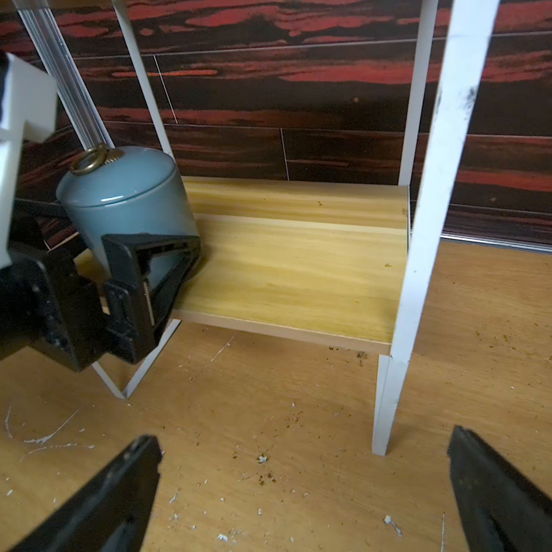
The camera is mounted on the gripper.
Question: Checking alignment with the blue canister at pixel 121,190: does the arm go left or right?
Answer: Left.

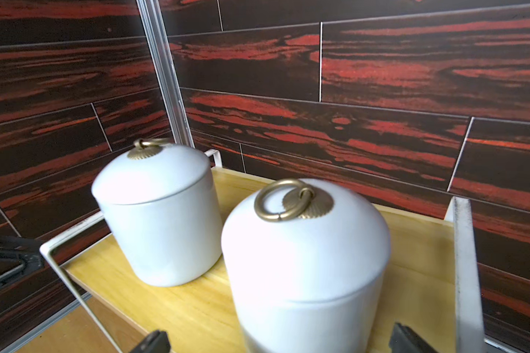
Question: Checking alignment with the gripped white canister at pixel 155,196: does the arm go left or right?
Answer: Left.

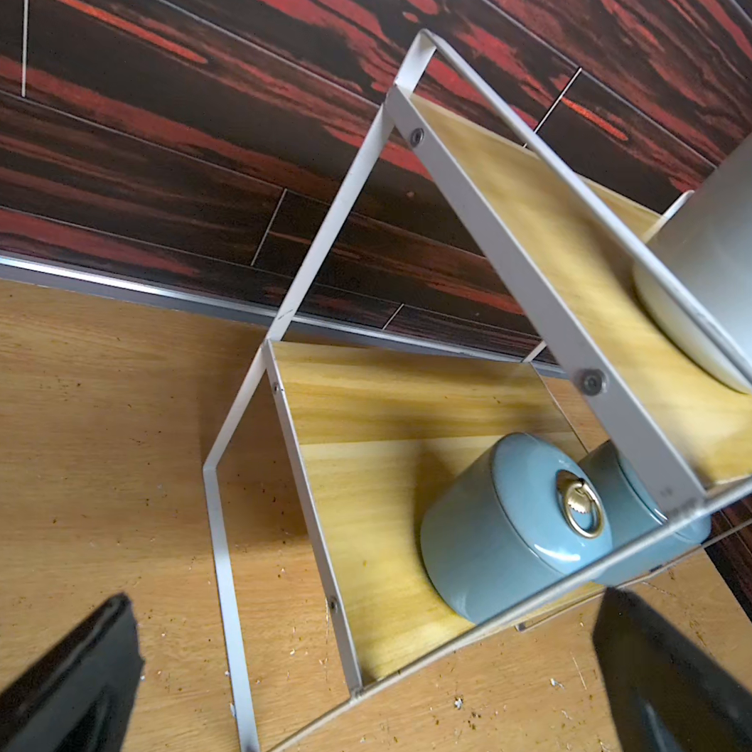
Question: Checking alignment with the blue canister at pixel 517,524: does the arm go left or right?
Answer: Right.

